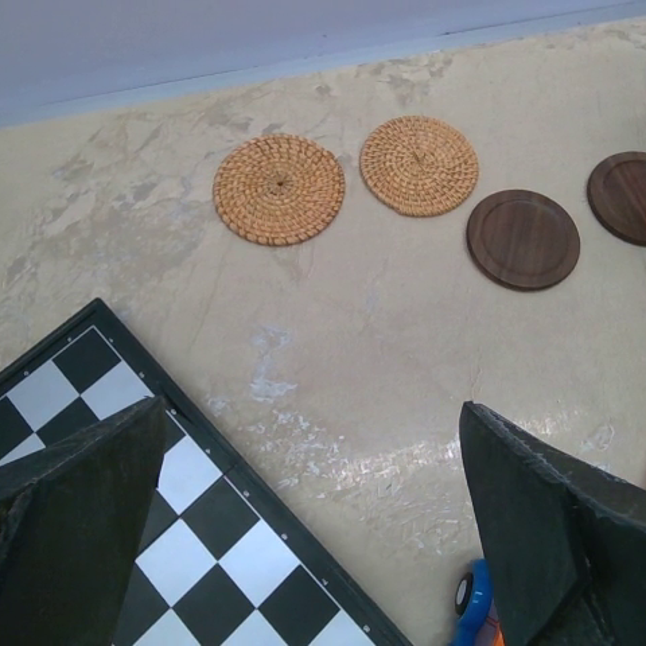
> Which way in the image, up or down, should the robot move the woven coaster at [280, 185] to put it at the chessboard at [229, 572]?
Down
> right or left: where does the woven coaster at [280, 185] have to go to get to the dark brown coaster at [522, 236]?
Right
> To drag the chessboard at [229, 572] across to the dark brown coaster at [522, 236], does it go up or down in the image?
Up
